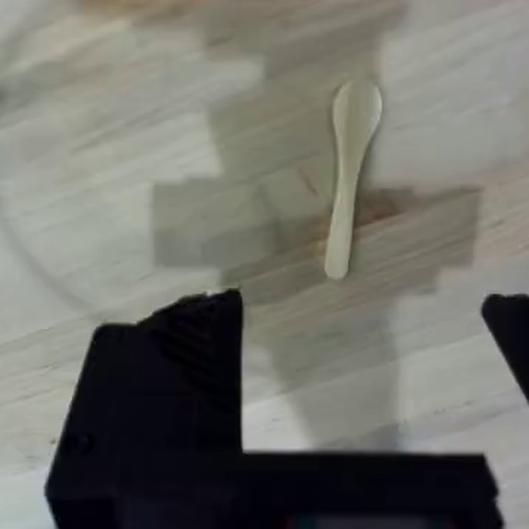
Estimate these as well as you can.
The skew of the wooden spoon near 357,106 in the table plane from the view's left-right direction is 89 degrees.
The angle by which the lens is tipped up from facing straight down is 19 degrees.
